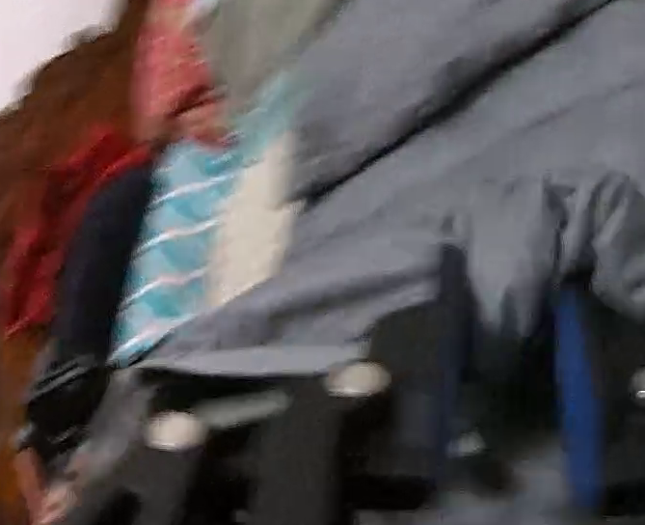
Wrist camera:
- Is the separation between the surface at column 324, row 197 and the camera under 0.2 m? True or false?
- False.
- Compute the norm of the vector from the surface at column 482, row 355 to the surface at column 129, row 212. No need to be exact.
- approx 1.07 m
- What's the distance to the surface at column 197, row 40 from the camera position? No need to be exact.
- It's about 1.09 m away.
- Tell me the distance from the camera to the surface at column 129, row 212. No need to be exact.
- About 1.10 m from the camera.
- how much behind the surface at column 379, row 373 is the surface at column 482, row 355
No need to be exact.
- About 0.02 m further away.
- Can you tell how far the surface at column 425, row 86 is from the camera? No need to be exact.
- Depth: 0.34 m.
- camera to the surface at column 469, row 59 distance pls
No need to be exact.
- The camera is 0.29 m from the surface at column 469, row 59.
